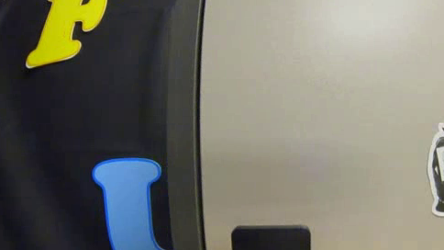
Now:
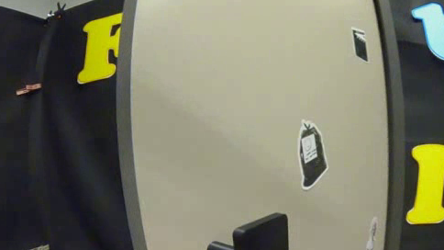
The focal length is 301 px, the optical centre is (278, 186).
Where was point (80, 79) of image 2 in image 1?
[29, 62]
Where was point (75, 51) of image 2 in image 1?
[31, 25]
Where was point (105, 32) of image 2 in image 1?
[76, 1]
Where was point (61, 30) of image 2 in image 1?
[20, 3]
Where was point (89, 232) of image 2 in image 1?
out of view
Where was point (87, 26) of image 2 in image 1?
out of view
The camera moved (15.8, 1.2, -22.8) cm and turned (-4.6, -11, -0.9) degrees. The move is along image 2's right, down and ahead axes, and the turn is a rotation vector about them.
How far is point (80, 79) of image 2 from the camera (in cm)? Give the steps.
Same point in image 1: (29, 62)
Lens distortion: too large to triangulate
Depth by eye ~ 84.3 cm
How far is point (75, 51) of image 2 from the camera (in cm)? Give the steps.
Same point in image 1: (31, 25)
Lens distortion: too large to triangulate
Depth by eye ~ 81.9 cm
